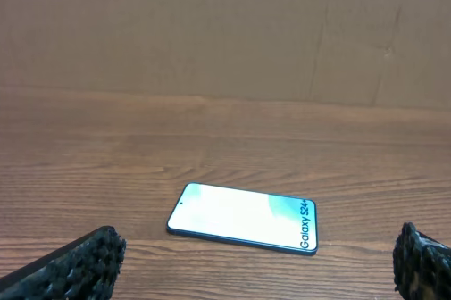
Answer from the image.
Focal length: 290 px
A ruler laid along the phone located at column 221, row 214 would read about 0.16 meters.
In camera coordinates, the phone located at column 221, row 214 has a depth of 0.32 meters.
